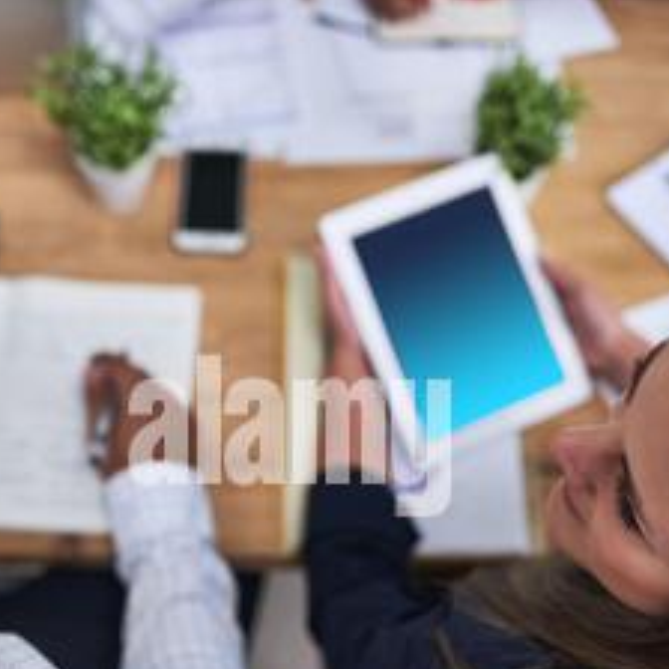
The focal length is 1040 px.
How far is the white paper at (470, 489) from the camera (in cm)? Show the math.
Opposite edges: (398, 496), (526, 496)
True size parallel to the image plane ~ 11.5 cm
Size in the image = 526 - 398 = 128 px
Depth = focal length * true size / size in the image = 1040 * 11.5 / 128 = 93.4 cm
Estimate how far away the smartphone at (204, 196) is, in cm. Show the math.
Opposite edges: (209, 149), (209, 255)
True size parallel to the image plane ~ 10.0 cm
Size in the image = 255 - 149 = 106 px
Depth = focal length * true size / size in the image = 1040 * 10.0 / 106 = 98.1 cm
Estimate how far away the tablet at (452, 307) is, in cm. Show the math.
Opposite edges: (410, 181), (505, 431)
True size parallel to the image plane ~ 23.5 cm
Size in the image = sqrt((505 - 410)**2 + (431 - 181)**2) = 267 px
Depth = focal length * true size / size in the image = 1040 * 23.5 / 267 = 91.5 cm
